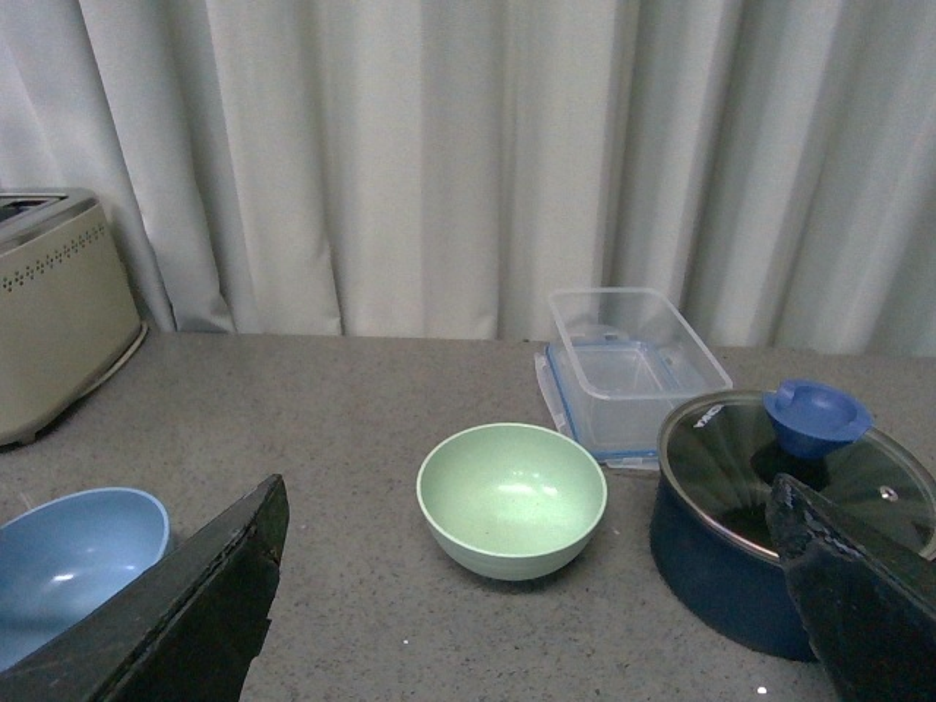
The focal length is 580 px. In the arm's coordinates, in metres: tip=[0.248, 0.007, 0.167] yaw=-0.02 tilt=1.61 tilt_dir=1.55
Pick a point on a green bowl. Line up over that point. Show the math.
Green bowl: pixel (512, 496)
Spot straight below the gripper: below the picture
Offset right in the picture ≈ 0.018 m
Offset up in the picture ≈ 0.278 m
Picture right, in the arm's axes = (cos(yaw), sin(yaw)) = (cos(-0.02), sin(-0.02)) = (1.000, -0.020)
Picture up, in the arm's axes = (-sin(yaw), cos(yaw)) = (0.020, 1.000)
Move = offset right * picture right + offset up * picture up = 0.018 * (1.000, -0.020) + 0.278 * (0.020, 1.000) = (0.024, 0.278) m
Target = tip + move = (0.248, 0.007) + (0.024, 0.278) = (0.272, 0.285) m
Distance to move = sqrt(0.024^2 + 0.278^2) = 0.279 m
Lined up already (within 0.02 m)? 0.279 >= 0.02, so no
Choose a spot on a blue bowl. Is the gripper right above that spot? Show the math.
Blue bowl: pixel (73, 552)
Spot straight below the gripper: below the picture
Offset right in the picture ≈ -0.289 m
Offset up in the picture ≈ 0.211 m
Picture right, in the arm's axes = (cos(yaw), sin(yaw)) = (cos(-0.02), sin(-0.02)) = (1.000, -0.020)
Picture up, in the arm's axes = (-sin(yaw), cos(yaw)) = (0.020, 1.000)
Move = offset right * picture right + offset up * picture up = -0.289 * (1.000, -0.020) + 0.211 * (0.020, 1.000) = (-0.285, 0.217) m
Target = tip + move = (0.248, 0.007) + (-0.285, 0.217) = (-0.037, 0.224) m
Distance to move = sqrt((-0.285)^2 + 0.217^2) = 0.358 m
Lined up (within 0.02 m)? 0.358 >= 0.02, so no
